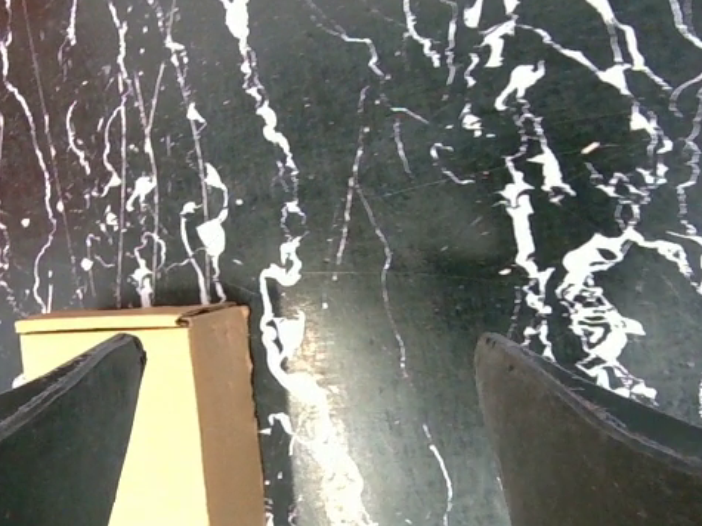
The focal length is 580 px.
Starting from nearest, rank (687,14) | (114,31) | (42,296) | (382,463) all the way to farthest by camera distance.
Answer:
(687,14)
(382,463)
(114,31)
(42,296)

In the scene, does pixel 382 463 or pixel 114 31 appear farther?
pixel 114 31

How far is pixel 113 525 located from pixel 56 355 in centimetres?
8.1

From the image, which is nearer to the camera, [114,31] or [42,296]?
[114,31]

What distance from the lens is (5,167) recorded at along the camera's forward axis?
1.058ft

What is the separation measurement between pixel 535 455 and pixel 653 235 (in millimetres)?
155

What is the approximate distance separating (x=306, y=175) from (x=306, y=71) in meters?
0.048

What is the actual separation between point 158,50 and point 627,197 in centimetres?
23.0

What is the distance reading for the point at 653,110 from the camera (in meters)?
0.232

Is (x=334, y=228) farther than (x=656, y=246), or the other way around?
(x=334, y=228)

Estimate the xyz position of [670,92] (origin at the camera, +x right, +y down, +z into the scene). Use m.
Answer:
(0.123, -0.066, 0.230)

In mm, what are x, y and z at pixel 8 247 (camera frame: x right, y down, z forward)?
(-200, -9, 324)

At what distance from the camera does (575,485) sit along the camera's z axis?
95mm

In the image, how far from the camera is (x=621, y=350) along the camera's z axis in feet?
0.782

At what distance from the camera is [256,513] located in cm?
27.7

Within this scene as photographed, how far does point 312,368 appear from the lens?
27.5 cm

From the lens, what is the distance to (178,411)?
0.237 metres

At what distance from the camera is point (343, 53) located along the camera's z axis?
26.5 centimetres

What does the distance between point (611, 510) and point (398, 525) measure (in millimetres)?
202

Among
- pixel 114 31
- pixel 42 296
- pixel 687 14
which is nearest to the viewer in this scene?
pixel 687 14

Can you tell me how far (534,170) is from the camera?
24.5cm

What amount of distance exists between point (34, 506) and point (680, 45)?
256mm

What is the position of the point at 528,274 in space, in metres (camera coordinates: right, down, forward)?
(0.074, 0.005, 0.247)
